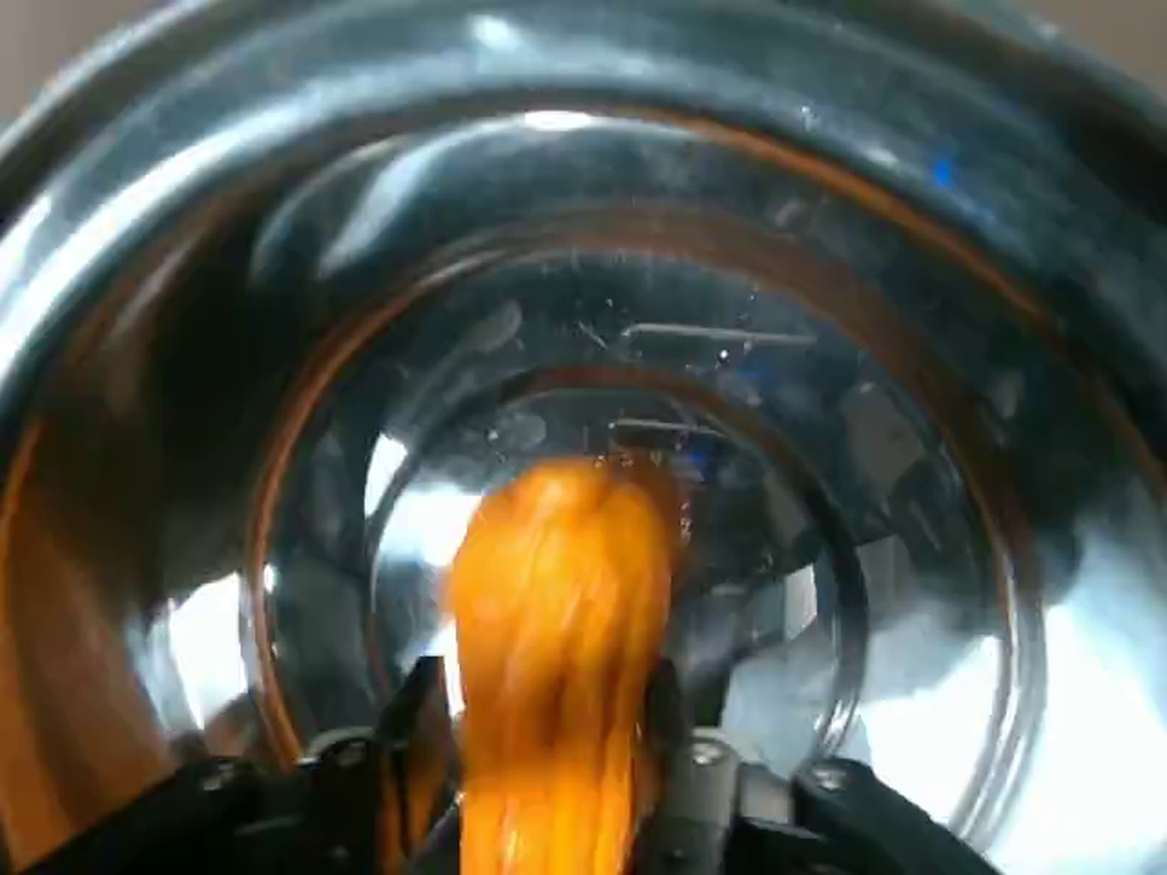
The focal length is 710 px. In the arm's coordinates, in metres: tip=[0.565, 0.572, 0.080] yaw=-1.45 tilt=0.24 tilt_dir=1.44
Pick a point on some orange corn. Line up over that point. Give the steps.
Orange corn: at (547, 602)
Where the gripper would land: (547, 687)
Error right in the image ≈ 0.008 m
Error up in the image ≈ 0.026 m
Image right, in the arm's axes = (cos(yaw), sin(yaw)) = (cos(-1.45), sin(-1.45)) = (0.121, -0.993)
Image up, in the arm's axes = (-sin(yaw), cos(yaw)) = (0.993, 0.121)
Move = error right * image right + error up * image up = 0.008 * (0.121, -0.993) + 0.026 * (0.993, 0.121) = (0.027, -0.005) m
New position = tip + move = (0.565, 0.572) + (0.027, -0.005) = (0.592, 0.567) m
Length of the move = sqrt(0.027^2 + (-0.005)^2) = 0.027 m
Lined up already (within 0.02 m)? 0.027 >= 0.02, so no
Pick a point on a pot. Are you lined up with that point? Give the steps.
Pot: at (876, 276)
Where the gripper would land: (547, 687)
Error right in the image ≈ 0.074 m
Error up in the image ≈ 0.093 m
Image right, in the arm's axes = (cos(yaw), sin(yaw)) = (cos(-1.45), sin(-1.45)) = (0.121, -0.993)
Image up, in the arm's axes = (-sin(yaw), cos(yaw)) = (0.993, 0.121)
Move = error right * image right + error up * image up = 0.074 * (0.121, -0.993) + 0.093 * (0.993, 0.121) = (0.101, -0.062) m
New position = tip + move = (0.565, 0.572) + (0.101, -0.062) = (0.666, 0.510) m
Length of the move = sqrt(0.101^2 + (-0.062)^2) = 0.119 m
Lined up (within 0.02 m)? 0.119 >= 0.02, so no
